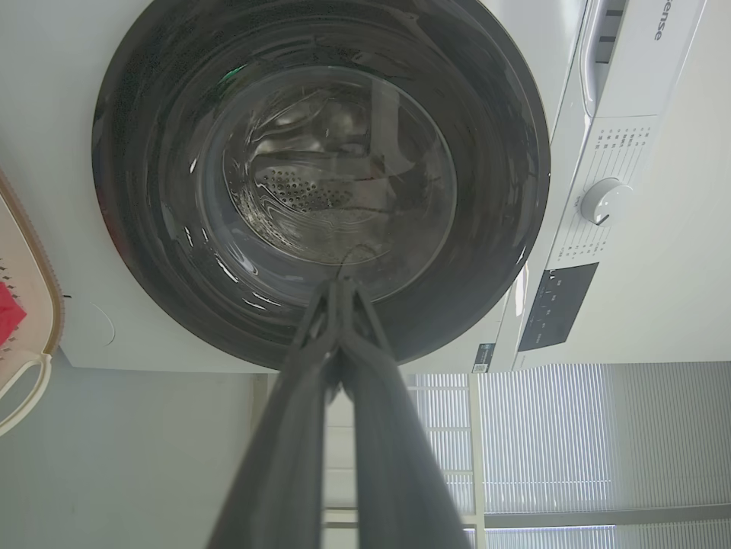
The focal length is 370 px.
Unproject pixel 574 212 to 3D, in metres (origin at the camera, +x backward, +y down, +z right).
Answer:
(-0.470, -0.078, 0.260)

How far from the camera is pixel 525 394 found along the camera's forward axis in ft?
6.789

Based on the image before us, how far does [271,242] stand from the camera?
533mm

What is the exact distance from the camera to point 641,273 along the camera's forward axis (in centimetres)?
54.9

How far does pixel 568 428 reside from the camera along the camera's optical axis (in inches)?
79.27

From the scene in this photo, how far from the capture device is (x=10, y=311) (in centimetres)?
42.1

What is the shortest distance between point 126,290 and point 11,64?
0.293 m

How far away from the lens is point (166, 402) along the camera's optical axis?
98.0 cm

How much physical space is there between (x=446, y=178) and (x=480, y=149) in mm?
57

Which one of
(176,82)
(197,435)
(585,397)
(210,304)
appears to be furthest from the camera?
(585,397)

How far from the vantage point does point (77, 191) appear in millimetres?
433

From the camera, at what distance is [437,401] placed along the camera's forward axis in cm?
203.6

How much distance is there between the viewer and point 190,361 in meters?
0.603

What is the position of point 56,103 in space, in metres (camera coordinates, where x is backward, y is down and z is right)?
(-0.377, -0.184, -0.333)

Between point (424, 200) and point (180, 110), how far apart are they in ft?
0.938

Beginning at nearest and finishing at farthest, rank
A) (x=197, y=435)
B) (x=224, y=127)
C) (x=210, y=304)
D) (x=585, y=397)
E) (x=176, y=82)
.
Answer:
(x=176, y=82)
(x=224, y=127)
(x=210, y=304)
(x=197, y=435)
(x=585, y=397)

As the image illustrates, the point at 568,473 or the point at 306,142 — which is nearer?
the point at 306,142

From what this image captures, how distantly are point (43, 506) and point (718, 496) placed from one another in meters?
2.543

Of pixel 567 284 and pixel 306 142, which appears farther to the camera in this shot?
pixel 567 284

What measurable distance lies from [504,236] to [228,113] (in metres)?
0.337

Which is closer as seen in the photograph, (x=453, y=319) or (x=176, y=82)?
(x=176, y=82)

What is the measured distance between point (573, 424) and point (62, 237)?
7.456 feet

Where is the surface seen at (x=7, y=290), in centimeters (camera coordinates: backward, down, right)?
(-42.4, 2.0, -42.9)
